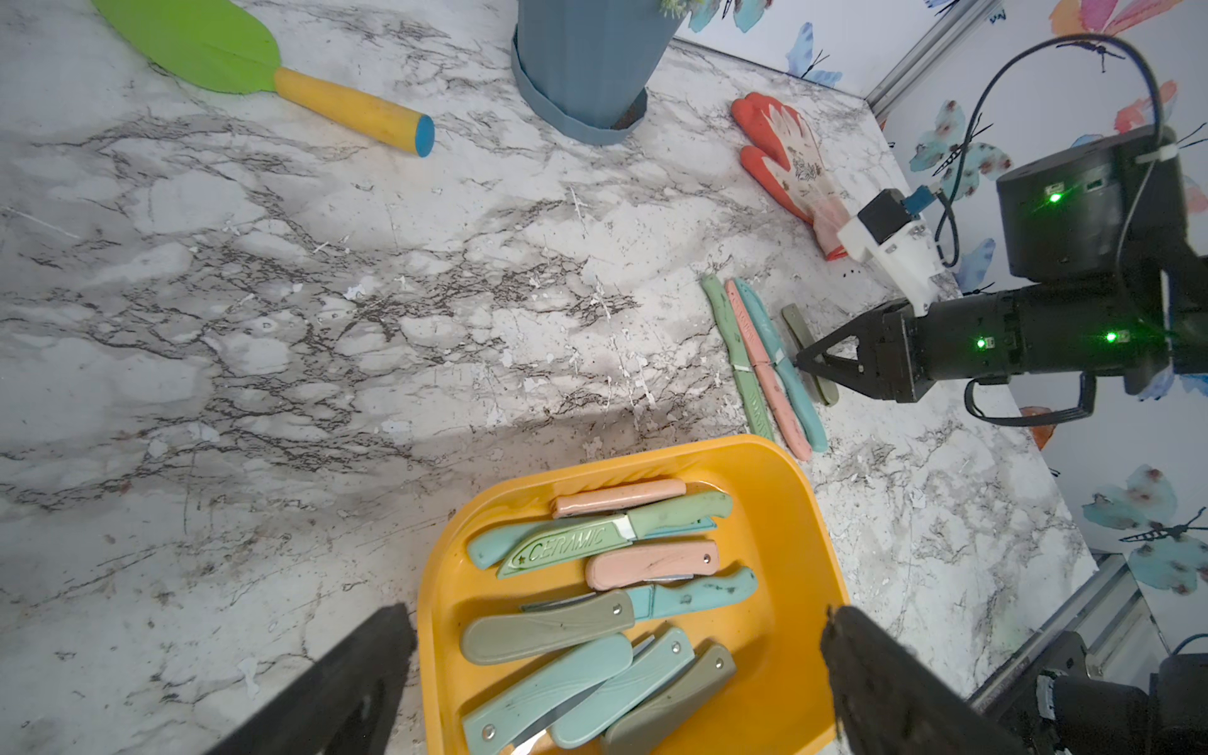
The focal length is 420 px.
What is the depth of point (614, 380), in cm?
32.6
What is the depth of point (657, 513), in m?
0.282
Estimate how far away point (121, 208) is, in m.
0.234
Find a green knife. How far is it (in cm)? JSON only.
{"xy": [572, 541], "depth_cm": 25.8}
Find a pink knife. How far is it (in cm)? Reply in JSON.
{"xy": [782, 410], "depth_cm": 38.0}
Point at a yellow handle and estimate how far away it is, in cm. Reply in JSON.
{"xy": [387, 121], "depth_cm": 28.9}
